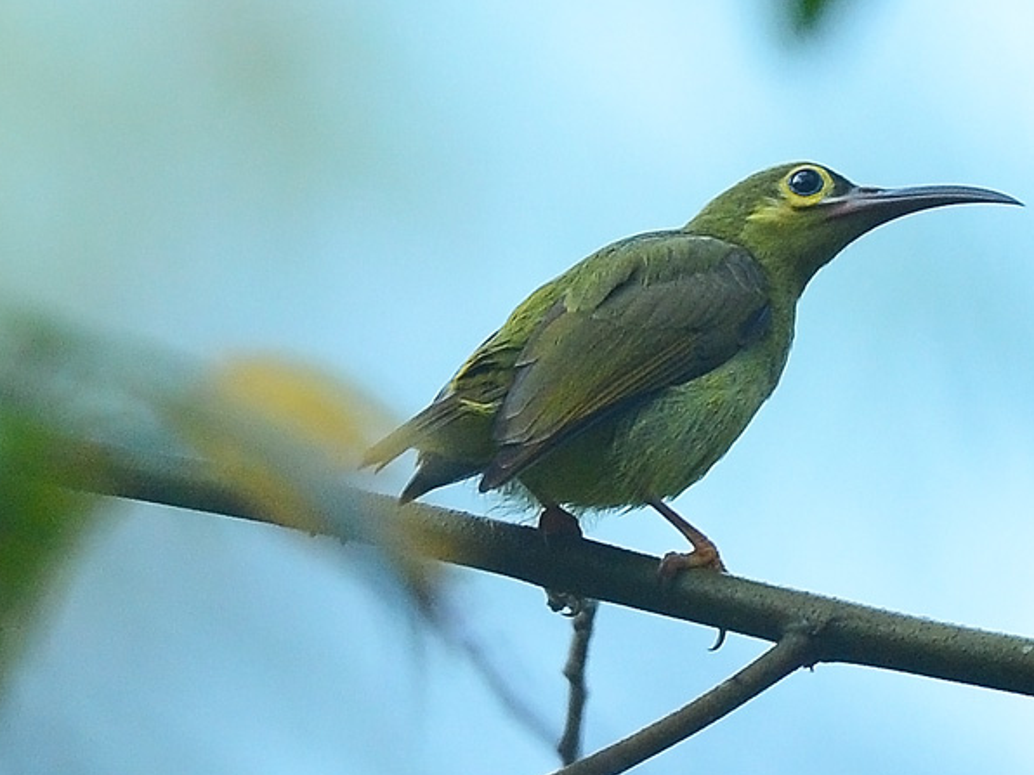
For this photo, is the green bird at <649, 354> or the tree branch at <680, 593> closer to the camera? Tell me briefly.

The tree branch is closer.

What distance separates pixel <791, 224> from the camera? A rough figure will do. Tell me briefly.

About 77 cm.

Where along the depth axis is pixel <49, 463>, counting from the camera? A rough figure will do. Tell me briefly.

Somewhere near 39 cm.

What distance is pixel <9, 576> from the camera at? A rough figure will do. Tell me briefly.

39 cm or so.

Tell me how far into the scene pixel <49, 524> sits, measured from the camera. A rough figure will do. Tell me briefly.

I'd say 39 cm.

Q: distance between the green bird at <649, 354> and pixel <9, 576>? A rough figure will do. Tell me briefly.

Looks like 30 cm.

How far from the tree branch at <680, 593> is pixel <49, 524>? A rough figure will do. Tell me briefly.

roughly 20 cm

